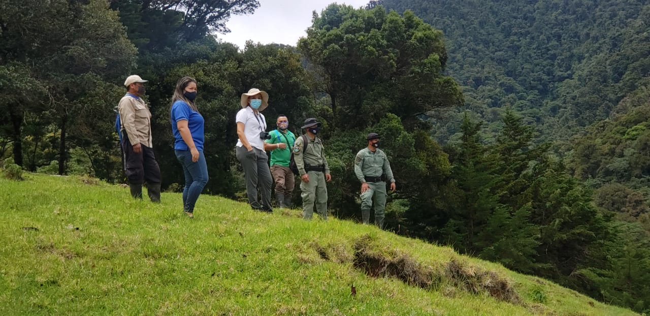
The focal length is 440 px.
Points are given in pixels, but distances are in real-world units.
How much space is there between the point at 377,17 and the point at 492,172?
1131cm

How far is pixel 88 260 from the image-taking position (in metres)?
4.31

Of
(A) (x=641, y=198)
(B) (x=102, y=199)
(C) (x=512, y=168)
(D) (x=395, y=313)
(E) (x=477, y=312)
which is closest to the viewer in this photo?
(D) (x=395, y=313)

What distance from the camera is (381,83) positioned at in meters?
24.9

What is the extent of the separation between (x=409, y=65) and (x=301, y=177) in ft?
61.9

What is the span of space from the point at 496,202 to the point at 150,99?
62.1ft

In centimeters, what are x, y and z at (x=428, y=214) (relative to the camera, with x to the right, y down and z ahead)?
(600, 328, 2525)

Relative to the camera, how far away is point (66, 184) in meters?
9.91

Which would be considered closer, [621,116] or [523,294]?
[523,294]

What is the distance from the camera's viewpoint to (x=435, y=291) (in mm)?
5551

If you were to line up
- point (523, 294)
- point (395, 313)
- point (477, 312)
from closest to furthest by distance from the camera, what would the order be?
point (395, 313) → point (477, 312) → point (523, 294)

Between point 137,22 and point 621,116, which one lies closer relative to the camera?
point 137,22

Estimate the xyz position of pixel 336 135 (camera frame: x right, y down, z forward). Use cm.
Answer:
(62, -120, 2369)

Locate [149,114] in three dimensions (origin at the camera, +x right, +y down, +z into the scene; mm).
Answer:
(-2884, -720, 7133)

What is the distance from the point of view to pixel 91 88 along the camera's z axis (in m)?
18.6

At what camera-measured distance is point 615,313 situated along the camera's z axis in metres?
11.1

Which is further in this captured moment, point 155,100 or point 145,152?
point 155,100

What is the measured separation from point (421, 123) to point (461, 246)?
9.27 m

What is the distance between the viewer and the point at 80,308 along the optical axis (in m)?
3.56

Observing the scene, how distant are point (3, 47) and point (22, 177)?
426 inches

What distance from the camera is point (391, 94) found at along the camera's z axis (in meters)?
24.4

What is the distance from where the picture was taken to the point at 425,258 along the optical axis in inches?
245

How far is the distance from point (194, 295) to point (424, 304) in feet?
7.55
